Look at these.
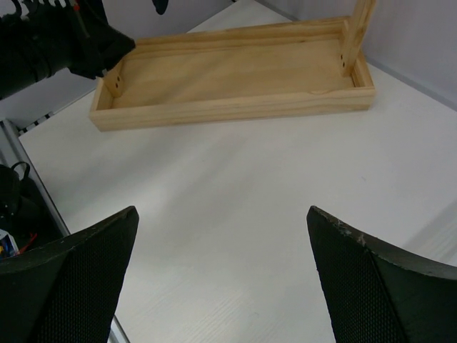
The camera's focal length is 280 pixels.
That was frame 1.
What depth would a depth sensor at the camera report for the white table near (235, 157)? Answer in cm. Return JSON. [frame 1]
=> {"result_cm": 54}
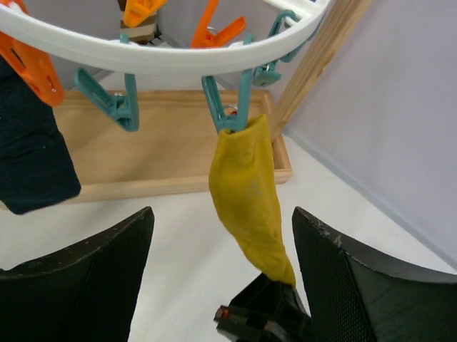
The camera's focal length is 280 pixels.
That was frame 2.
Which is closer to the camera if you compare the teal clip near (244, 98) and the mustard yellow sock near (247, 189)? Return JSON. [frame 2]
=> {"result": "teal clip"}
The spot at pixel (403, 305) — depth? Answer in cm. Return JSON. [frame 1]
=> {"result_cm": 7}
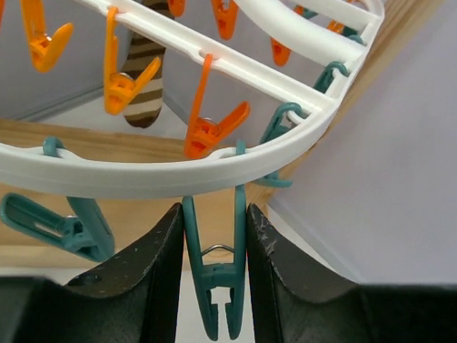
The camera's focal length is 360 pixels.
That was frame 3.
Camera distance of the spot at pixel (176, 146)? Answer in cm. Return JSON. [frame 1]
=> {"result_cm": 57}
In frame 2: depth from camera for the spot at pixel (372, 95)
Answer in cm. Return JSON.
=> {"result_cm": 54}
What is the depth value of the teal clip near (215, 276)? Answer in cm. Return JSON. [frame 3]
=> {"result_cm": 14}
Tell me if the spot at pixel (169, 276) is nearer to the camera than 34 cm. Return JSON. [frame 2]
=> {"result": false}
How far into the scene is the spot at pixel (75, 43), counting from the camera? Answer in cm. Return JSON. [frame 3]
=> {"result_cm": 71}
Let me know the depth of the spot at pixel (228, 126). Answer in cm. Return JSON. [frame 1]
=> {"result_cm": 58}
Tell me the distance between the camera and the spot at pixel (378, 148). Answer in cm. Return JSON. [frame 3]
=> {"result_cm": 56}
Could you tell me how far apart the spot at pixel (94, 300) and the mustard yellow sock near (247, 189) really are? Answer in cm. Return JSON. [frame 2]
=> {"result_cm": 13}
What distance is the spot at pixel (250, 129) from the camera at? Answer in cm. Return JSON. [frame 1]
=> {"result_cm": 57}
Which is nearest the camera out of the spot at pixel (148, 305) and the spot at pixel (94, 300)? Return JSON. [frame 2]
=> {"result": "spot at pixel (94, 300)"}
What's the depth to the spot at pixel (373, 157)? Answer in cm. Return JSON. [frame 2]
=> {"result_cm": 64}
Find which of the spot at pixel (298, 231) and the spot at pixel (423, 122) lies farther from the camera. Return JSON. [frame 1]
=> {"result": "spot at pixel (423, 122)"}
